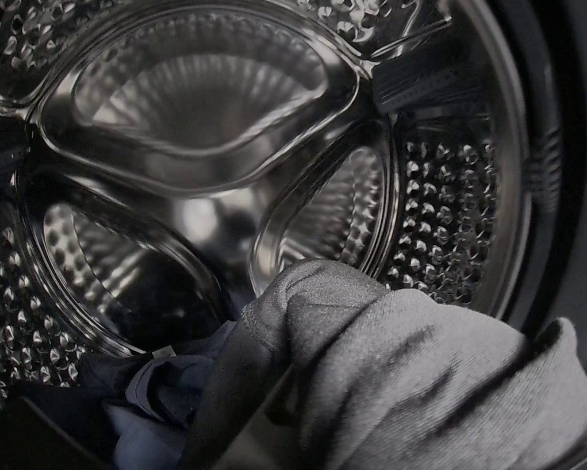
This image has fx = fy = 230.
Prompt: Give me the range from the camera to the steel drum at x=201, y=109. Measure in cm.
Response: 20.5 centimeters.

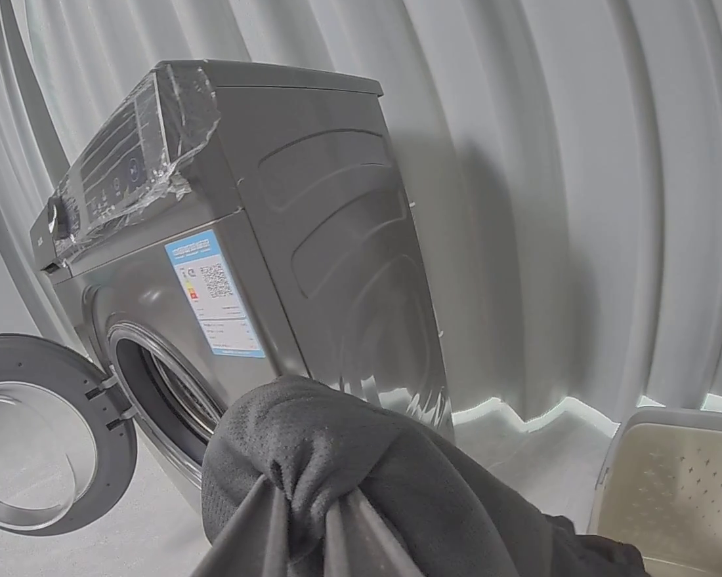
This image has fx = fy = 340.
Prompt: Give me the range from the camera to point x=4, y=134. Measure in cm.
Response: 114.8 centimeters.

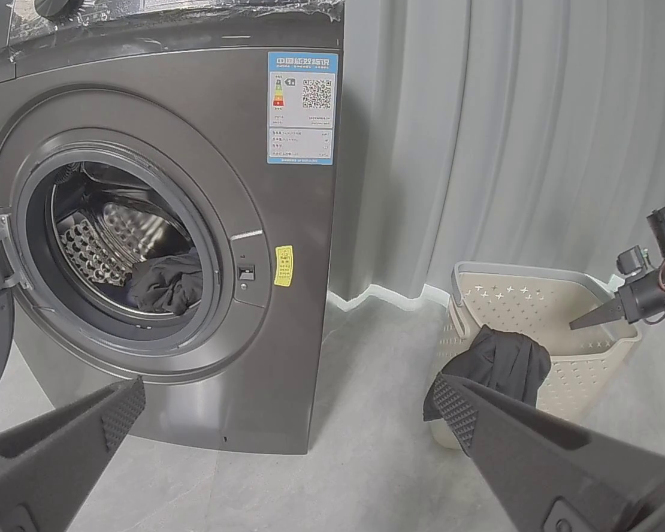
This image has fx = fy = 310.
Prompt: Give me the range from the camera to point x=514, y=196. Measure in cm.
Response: 100.4 centimeters.

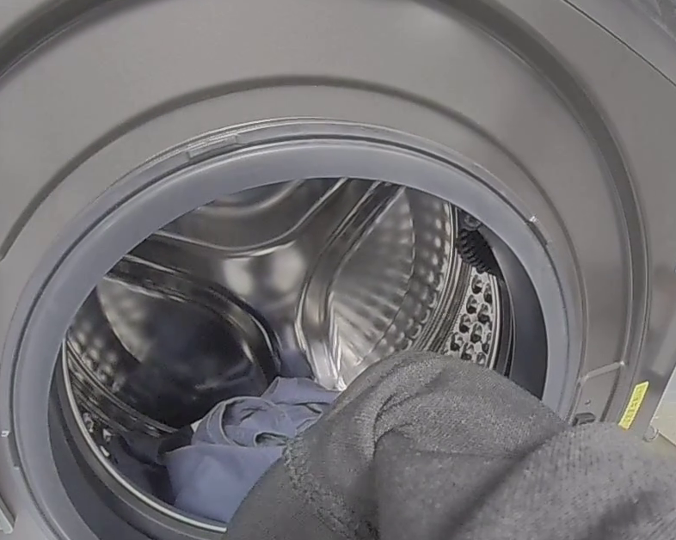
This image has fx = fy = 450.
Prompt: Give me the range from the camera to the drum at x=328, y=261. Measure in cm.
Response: 50.3 centimeters.

